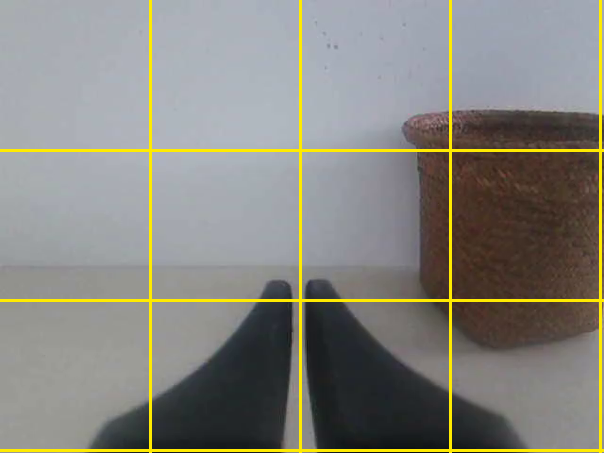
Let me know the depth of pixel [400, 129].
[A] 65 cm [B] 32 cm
[A] 65 cm
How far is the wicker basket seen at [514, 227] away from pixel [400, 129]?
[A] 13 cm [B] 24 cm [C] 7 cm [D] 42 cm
[B] 24 cm
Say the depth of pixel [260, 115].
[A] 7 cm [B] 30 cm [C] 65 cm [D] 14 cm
[C] 65 cm
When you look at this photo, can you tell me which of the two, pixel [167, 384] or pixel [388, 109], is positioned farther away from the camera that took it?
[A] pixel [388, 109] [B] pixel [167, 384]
[A] pixel [388, 109]
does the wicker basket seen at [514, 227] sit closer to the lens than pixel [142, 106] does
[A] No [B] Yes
[B] Yes
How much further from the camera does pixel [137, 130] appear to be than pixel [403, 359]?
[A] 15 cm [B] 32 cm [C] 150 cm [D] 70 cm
[A] 15 cm
